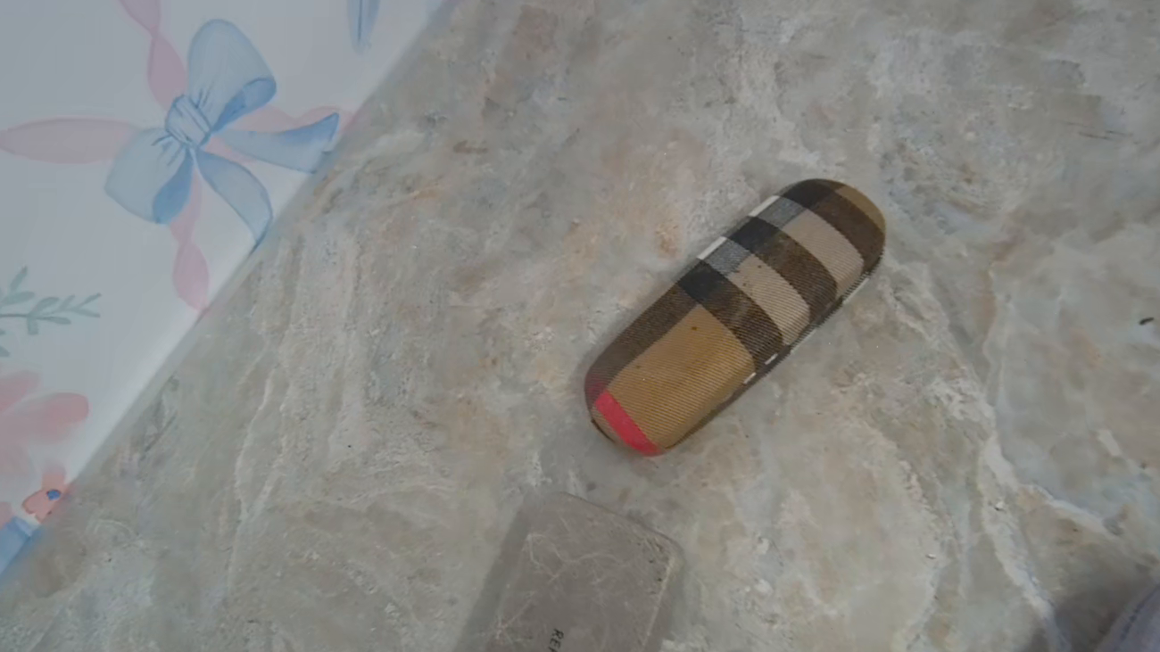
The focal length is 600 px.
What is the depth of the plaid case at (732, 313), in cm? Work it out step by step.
Actual size ~ 16.0 cm
Opposite edges: (604, 432), (862, 194)
Size in pixels = sqrt((862 - 604)**2 + (432 - 194)**2) = 351 px
Depth = focal length * actual size / size in pixels = 600 * 16.0 / 351 = 27.4 cm
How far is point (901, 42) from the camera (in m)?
0.346
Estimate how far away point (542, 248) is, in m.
0.375
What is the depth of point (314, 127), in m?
0.497
